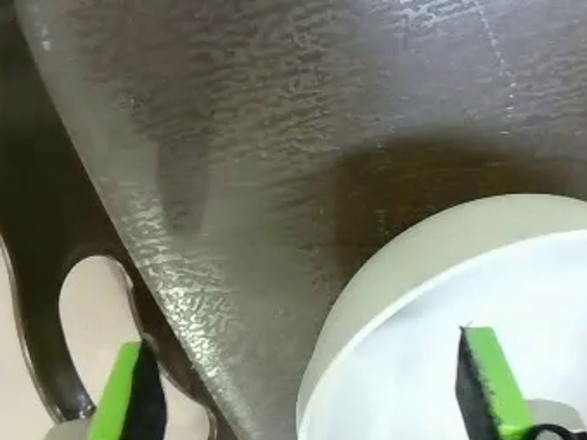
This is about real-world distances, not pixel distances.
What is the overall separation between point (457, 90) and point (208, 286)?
0.290 ft

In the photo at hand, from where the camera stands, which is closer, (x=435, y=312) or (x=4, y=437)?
(x=435, y=312)

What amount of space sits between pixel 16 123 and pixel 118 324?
0.07m

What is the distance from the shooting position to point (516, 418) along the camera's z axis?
109 millimetres

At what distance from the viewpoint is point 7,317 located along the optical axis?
0.615ft

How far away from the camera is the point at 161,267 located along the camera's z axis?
176mm

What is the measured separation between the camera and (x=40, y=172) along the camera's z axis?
149 millimetres

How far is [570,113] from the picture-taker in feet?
0.52

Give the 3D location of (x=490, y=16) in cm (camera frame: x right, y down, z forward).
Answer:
(4.8, -5.0, 14.5)

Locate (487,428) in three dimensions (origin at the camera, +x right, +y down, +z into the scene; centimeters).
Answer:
(3.7, 4.2, 11.5)

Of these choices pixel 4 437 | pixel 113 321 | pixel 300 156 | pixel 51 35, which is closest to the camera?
pixel 51 35

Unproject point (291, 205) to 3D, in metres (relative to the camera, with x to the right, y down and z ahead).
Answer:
(-0.001, -0.004, 0.168)

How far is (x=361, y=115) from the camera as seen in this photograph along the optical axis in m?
0.16

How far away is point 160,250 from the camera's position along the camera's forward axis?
173 millimetres

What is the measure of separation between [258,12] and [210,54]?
1.5cm

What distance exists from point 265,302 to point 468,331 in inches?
2.60

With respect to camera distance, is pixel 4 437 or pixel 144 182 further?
pixel 4 437

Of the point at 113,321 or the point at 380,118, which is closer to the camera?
the point at 380,118

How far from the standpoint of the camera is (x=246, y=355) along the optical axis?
19.4 centimetres

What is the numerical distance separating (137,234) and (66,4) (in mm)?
65

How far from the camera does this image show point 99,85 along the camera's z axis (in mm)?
149

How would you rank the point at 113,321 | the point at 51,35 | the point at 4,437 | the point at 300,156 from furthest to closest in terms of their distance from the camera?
the point at 4,437 → the point at 113,321 → the point at 300,156 → the point at 51,35

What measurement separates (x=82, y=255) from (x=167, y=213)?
1.01 inches
